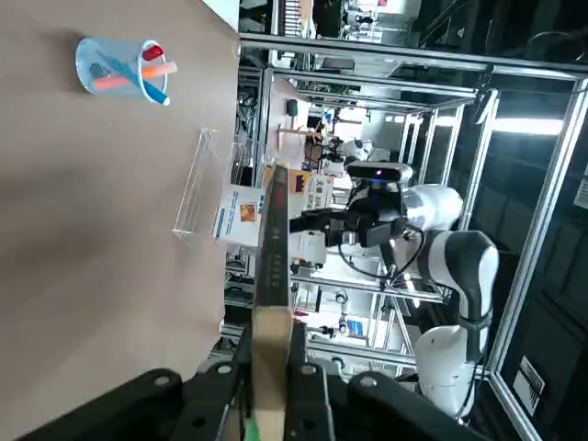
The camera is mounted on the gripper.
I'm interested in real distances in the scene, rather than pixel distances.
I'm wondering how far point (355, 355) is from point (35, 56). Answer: 148.8 cm
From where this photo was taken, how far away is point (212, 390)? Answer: 9.9 cm
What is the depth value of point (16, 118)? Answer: 42.8 cm
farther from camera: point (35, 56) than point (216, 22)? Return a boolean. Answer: false
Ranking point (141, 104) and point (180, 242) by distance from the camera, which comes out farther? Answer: point (180, 242)
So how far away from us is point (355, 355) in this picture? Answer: 156.5 cm
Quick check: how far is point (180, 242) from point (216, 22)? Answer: 63.8 cm
